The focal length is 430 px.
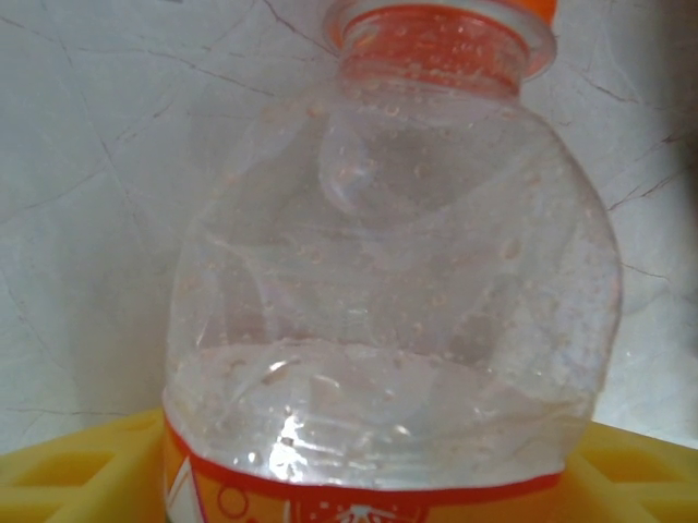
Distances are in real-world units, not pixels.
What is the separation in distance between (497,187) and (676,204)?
0.052m

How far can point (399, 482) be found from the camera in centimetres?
5.3

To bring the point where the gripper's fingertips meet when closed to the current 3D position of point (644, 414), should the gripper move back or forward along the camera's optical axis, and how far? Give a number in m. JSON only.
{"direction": "forward", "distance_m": 0.019}

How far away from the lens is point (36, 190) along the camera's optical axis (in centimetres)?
7.5

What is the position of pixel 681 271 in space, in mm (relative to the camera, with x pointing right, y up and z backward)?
(81, -2, -101)

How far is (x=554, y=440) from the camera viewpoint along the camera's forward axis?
0.208 ft

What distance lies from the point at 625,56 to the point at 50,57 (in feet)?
0.349

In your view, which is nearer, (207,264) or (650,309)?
(207,264)

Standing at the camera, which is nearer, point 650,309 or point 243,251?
point 243,251

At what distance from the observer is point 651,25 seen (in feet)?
0.277

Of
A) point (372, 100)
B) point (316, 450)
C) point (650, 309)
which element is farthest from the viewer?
point (650, 309)

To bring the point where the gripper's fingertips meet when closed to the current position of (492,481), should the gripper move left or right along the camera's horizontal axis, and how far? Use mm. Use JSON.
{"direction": "right", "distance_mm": 19}

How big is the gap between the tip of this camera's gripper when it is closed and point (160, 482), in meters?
0.039

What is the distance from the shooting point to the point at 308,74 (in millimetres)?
77

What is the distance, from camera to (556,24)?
3.20 inches

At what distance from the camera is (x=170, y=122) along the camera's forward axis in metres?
0.075

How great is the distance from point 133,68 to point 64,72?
11 mm

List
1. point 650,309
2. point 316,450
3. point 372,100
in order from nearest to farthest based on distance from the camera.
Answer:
point 316,450, point 372,100, point 650,309

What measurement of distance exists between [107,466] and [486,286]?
6.5cm

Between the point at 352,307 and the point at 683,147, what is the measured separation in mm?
83

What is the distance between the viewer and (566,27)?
8.2cm

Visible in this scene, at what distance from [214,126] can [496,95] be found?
0.051 metres

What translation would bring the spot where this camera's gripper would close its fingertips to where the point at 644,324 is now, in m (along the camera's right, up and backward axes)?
(0.073, 0.020, -0.011)

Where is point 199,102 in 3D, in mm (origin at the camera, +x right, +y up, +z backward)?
(-25, 28, -75)

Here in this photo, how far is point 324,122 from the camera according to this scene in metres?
0.075

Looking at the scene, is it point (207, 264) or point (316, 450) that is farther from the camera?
point (207, 264)

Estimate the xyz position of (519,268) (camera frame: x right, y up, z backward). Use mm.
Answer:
(31, -1, -76)
